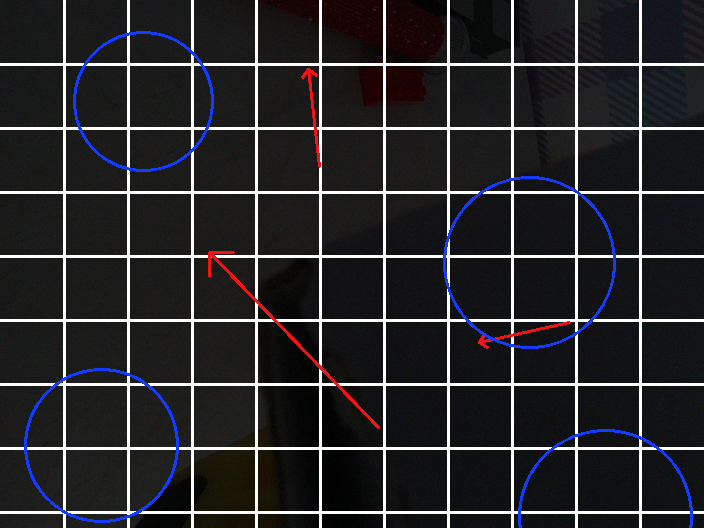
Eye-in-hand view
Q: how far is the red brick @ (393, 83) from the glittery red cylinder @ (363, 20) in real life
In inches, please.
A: 2.3 inches
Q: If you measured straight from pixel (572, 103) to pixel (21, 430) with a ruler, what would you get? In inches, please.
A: 28.8 inches
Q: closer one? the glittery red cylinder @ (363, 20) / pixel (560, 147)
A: The glittery red cylinder @ (363, 20)
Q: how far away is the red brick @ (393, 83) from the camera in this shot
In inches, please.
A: 14.2 inches
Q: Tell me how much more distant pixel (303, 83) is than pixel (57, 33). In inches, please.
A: 4.2 inches
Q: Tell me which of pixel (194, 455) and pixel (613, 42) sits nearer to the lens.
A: Pixel (194, 455)
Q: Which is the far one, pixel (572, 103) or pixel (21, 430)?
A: Pixel (572, 103)
